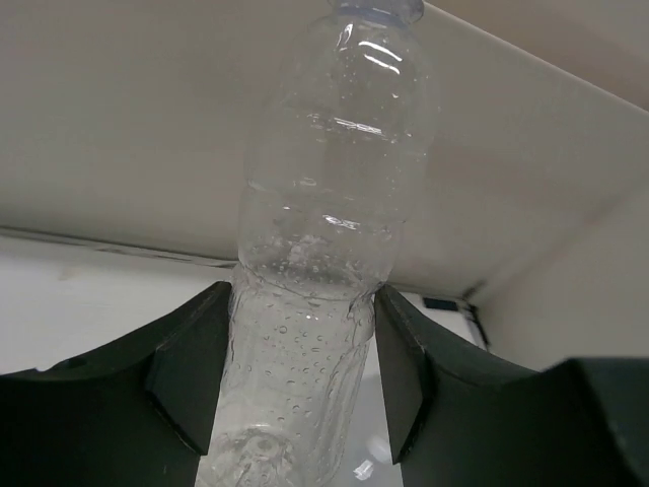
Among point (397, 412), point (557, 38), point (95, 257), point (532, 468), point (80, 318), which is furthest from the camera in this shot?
point (95, 257)

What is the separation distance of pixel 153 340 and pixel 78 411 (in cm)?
3.6

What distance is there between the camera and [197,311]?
4.36 inches

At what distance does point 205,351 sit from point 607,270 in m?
0.887

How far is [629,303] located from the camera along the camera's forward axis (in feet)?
2.382

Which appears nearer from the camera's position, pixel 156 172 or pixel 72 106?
pixel 72 106

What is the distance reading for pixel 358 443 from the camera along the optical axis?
45.4 centimetres

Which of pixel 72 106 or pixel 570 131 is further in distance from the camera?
pixel 570 131

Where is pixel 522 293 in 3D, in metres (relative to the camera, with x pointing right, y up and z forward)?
(0.487, -0.110, 0.936)

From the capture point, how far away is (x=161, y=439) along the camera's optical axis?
0.083m

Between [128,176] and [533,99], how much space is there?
1.949 ft

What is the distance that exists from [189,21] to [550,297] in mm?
864

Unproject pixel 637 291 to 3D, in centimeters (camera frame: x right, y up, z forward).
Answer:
(58.3, -8.1, 71.6)

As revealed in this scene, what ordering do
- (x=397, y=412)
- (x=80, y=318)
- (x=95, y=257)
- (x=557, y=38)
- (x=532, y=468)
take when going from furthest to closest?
1. (x=95, y=257)
2. (x=80, y=318)
3. (x=557, y=38)
4. (x=397, y=412)
5. (x=532, y=468)

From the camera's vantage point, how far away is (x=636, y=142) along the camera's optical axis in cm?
64.4

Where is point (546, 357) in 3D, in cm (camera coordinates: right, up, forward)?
(49.9, -24.0, 85.9)

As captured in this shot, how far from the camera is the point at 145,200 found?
625 mm

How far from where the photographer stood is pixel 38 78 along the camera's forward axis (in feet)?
1.503

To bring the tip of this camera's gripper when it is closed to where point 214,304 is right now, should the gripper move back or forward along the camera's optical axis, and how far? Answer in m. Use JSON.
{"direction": "back", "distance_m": 0.027}

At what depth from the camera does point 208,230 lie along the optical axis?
0.700m

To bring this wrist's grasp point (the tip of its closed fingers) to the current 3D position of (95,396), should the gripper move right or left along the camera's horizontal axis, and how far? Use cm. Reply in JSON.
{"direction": "left", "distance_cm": 2.7}

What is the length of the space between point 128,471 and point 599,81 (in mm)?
736

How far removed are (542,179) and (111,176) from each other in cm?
70.3

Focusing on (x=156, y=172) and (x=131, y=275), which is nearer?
(x=156, y=172)

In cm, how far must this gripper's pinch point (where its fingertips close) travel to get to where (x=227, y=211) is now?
54.3

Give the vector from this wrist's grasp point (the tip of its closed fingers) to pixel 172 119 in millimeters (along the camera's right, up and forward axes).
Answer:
(-183, 184, 369)

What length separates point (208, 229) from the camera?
2.287ft
